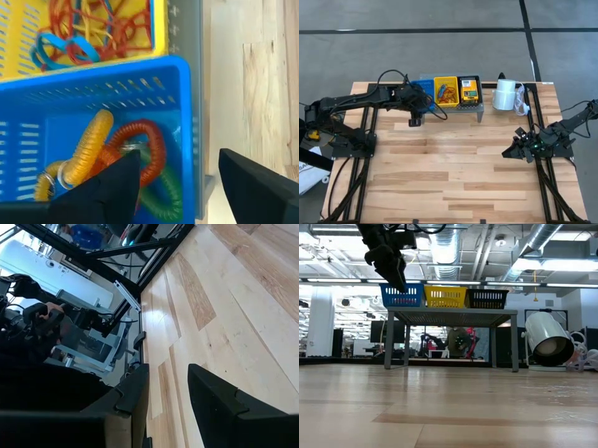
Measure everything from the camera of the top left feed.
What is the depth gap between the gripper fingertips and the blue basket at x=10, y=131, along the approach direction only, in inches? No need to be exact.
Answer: 2 inches
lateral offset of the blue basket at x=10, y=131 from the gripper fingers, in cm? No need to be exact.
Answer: left by 12 centimeters
